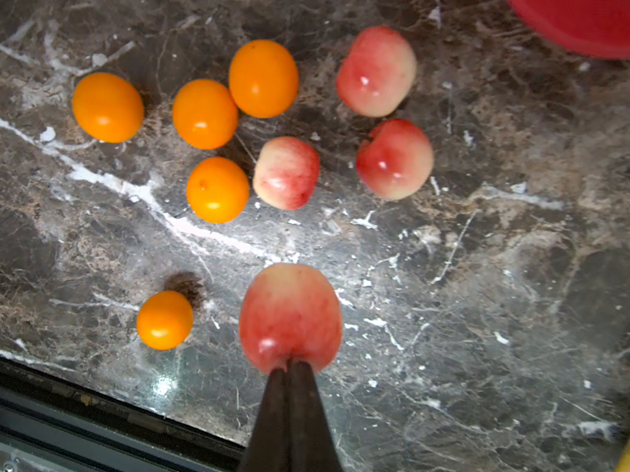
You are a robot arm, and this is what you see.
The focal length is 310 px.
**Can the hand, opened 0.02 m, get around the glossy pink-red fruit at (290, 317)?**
nope

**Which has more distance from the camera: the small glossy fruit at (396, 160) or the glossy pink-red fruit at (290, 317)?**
small glossy fruit

